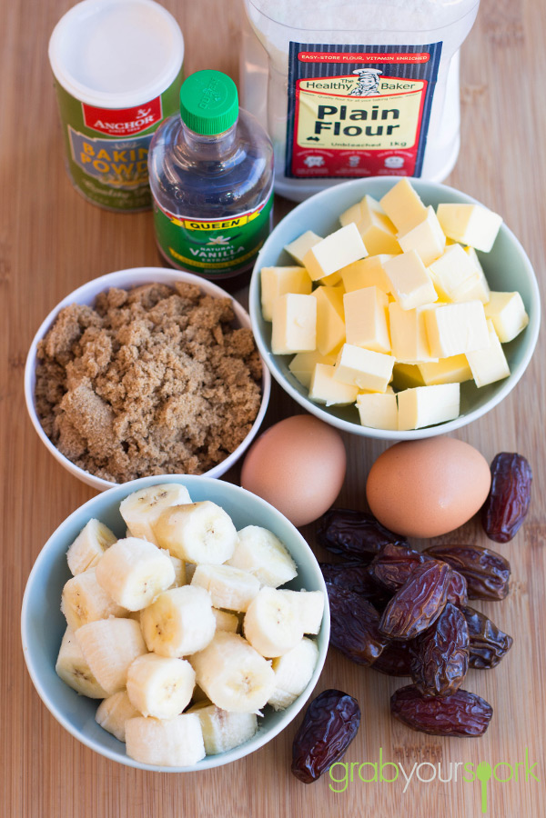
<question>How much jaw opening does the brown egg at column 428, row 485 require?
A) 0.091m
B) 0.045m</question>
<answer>B) 0.045m</answer>
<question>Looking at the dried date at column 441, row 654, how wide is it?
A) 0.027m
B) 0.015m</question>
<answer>A) 0.027m</answer>
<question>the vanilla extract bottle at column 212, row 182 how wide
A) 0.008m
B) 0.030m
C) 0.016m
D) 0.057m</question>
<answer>D) 0.057m</answer>
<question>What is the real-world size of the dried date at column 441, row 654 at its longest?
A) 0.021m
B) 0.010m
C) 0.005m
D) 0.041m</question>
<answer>D) 0.041m</answer>
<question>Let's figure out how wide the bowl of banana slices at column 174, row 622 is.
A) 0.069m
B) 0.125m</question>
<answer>B) 0.125m</answer>
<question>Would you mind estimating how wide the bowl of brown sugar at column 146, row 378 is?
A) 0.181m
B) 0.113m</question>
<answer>B) 0.113m</answer>
